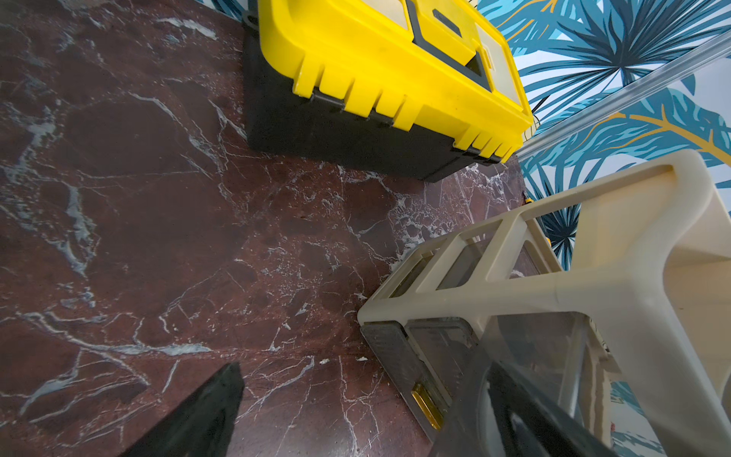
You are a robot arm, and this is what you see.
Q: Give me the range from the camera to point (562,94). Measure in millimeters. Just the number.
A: 615
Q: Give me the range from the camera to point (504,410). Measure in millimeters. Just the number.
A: 85
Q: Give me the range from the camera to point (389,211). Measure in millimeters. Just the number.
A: 397
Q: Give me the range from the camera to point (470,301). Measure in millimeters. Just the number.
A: 187
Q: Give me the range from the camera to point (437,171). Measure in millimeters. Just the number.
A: 420
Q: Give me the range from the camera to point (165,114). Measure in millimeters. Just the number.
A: 253
